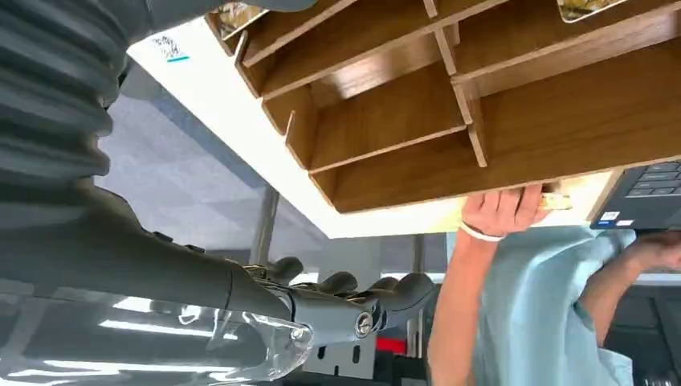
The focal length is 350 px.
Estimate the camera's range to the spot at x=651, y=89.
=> 160 millimetres
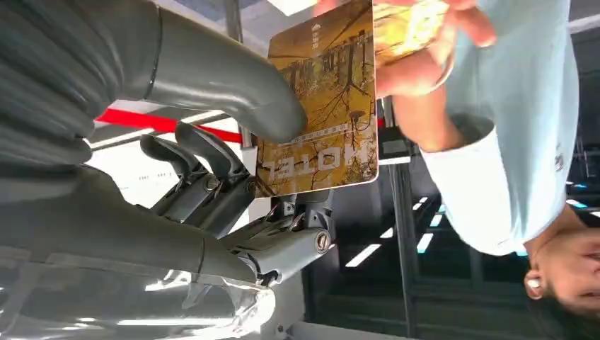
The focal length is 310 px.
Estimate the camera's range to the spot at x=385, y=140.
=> 1075 millimetres
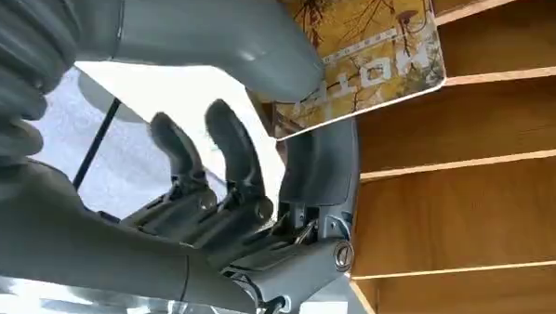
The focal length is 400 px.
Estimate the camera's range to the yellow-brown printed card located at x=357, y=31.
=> 135 millimetres
